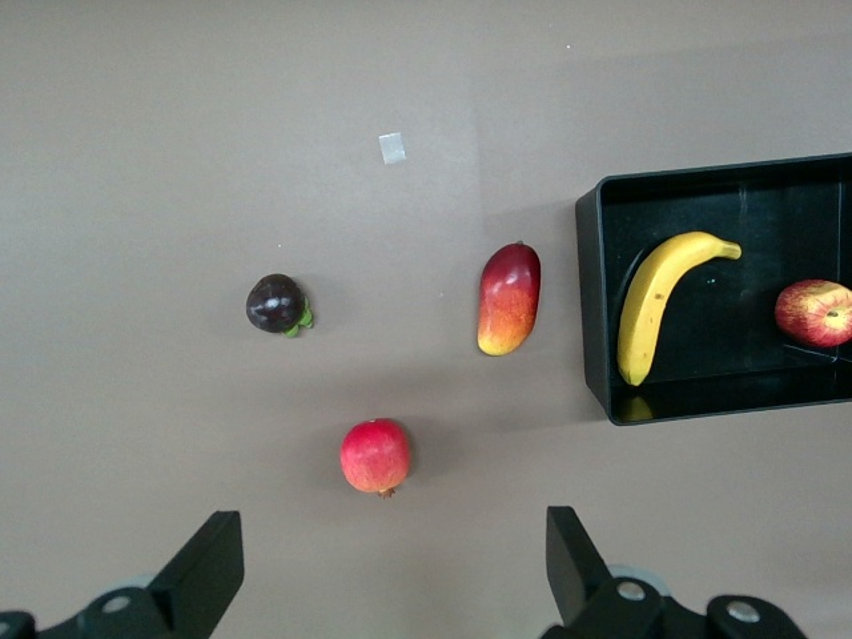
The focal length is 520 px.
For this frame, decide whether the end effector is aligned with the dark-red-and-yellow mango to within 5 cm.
No
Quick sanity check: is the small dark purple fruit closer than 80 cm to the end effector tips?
Yes
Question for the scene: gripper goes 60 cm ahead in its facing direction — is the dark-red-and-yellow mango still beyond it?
No
